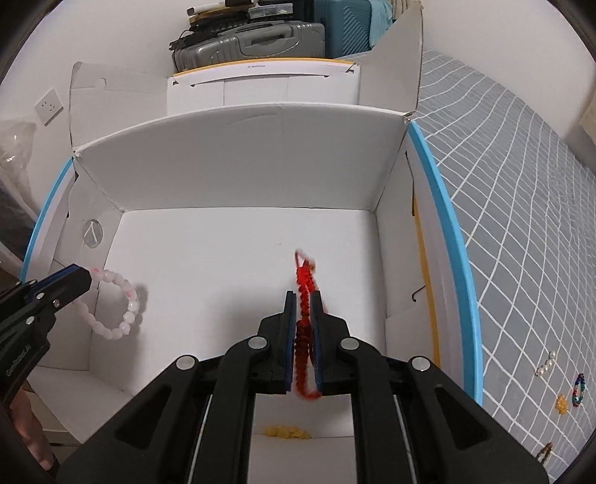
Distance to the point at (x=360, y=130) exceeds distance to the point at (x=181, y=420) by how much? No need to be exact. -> 11 cm
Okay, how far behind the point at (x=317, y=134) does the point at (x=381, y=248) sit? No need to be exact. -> 5 cm
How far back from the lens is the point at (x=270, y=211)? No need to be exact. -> 24 cm
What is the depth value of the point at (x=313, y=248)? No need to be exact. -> 22 cm
